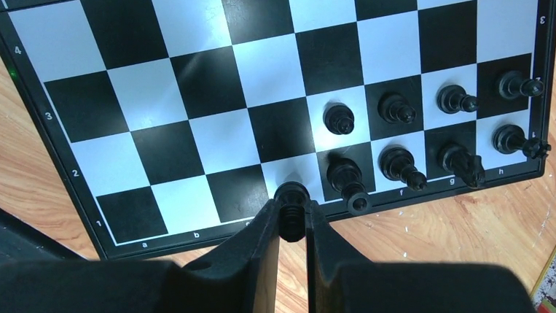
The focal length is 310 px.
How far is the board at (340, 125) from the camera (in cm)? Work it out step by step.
Real size ~ 28.0 cm
Opposite edges: (37, 125), (547, 125)
Apparent size = 547 - 37 = 510 px
Distance = focal length * real size / apparent size = 310 * 28.0 / 510 = 17.0 cm
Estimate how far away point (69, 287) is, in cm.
3.2
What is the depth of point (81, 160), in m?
0.166
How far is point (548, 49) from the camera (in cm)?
16.9
